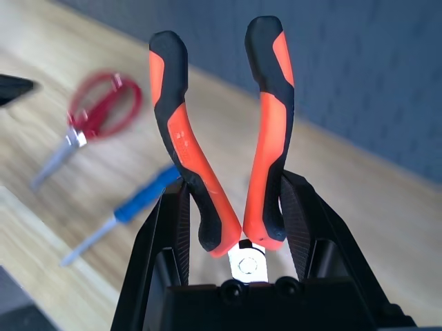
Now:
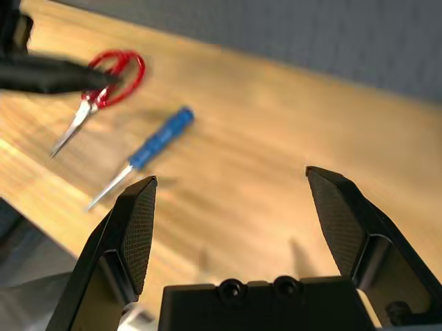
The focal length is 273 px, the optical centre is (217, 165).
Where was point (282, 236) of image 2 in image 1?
hidden
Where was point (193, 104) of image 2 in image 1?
hidden
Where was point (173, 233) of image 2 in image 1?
hidden
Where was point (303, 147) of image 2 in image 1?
hidden
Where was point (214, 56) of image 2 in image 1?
[219, 93]
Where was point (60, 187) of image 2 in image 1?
[38, 232]
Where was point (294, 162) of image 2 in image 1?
hidden
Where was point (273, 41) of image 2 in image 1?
hidden
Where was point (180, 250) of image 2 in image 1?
hidden
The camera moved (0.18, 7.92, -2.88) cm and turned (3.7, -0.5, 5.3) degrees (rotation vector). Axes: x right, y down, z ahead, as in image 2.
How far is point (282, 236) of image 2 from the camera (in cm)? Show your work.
Same point in image 1: hidden, so can't triangulate
Depth by eye ≈ 25.5 cm
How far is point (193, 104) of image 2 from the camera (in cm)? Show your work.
Same point in image 1: hidden, so can't triangulate
Depth by eye ≈ 33.2 cm
